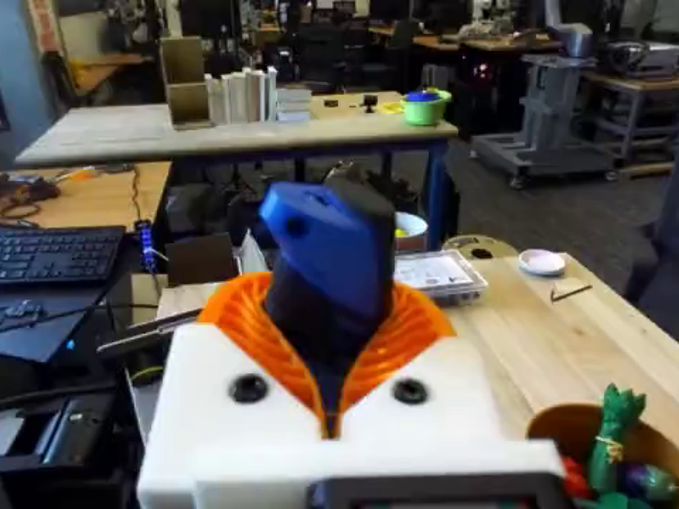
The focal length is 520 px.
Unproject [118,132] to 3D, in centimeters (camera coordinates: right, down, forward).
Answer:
(-82.6, -45.7, 189.0)

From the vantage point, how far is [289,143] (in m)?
1.87

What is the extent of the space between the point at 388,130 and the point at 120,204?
1.06m

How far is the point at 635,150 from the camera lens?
3.84 metres

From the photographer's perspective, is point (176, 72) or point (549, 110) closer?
point (176, 72)

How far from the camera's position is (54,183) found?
150.9 cm

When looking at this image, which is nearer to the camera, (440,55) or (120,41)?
(120,41)

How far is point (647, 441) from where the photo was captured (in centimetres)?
50.5

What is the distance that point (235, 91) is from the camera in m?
2.00

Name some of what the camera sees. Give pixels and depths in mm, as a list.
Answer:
- tan bucket [552,423]: 531 mm

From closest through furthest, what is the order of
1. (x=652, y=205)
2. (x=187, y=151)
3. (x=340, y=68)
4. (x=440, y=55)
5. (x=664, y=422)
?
1. (x=664, y=422)
2. (x=187, y=151)
3. (x=652, y=205)
4. (x=340, y=68)
5. (x=440, y=55)

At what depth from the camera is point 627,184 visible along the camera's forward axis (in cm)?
352.1

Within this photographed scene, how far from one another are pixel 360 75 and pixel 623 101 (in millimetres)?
1928

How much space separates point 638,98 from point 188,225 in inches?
121.03

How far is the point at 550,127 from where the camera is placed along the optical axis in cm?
366.4

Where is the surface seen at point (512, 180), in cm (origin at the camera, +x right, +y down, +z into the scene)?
(115.3, -49.7, 351.1)

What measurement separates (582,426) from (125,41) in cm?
440.3

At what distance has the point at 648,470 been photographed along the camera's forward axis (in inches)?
19.17
